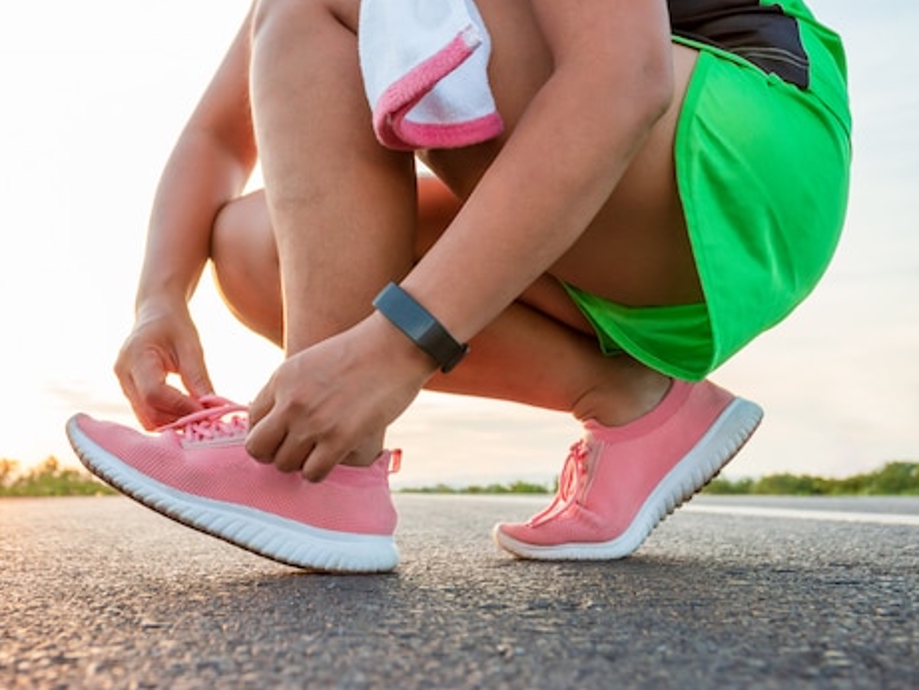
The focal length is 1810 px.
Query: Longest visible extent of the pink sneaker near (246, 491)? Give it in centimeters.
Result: ~25.7 cm
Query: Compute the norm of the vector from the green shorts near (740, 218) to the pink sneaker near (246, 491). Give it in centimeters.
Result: ~42.4 cm
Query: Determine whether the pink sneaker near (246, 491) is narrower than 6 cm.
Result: no
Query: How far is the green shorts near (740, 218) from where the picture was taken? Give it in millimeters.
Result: ~1363 mm
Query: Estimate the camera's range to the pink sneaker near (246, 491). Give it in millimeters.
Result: ~1345 mm
